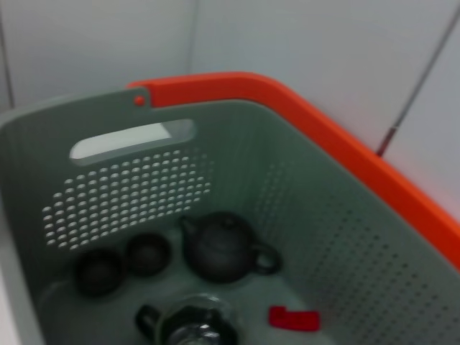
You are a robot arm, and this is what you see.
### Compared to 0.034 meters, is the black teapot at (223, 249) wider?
Yep

